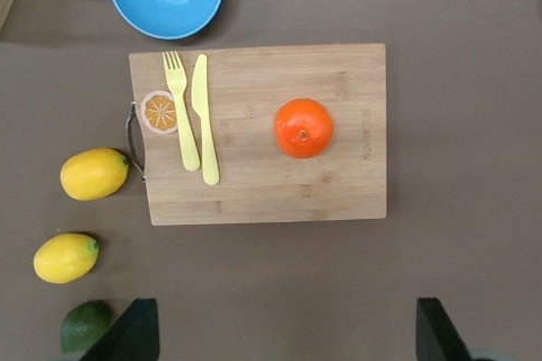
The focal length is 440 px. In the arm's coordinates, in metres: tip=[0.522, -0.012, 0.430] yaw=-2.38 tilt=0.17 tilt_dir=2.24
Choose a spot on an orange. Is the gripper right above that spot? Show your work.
Orange: at (304, 123)
Going straight down, the gripper lands at: (312, 114)
Gap right in the picture ≈ -0.010 m
Gap up in the picture ≈ -0.010 m
Picture right, in the arm's axes = (cos(yaw), sin(yaw)) = (cos(-2.38), sin(-2.38)) = (-0.724, -0.690)
Picture up, in the arm's axes = (-sin(yaw), cos(yaw)) = (0.690, -0.724)
Move = gap right × picture right + gap up × picture up = -0.010 × (-0.724, -0.690) + (-0.010) × (0.690, -0.724) = (0.000, 0.014) m
Goal = tip + move = (0.522, -0.012) + (0.000, 0.014) = (0.522, 0.002) m
Distance to move = √(0.000² + 0.014²) = 0.014 m
Lined up (within 0.02 m)? 0.014 < 0.02, so yes
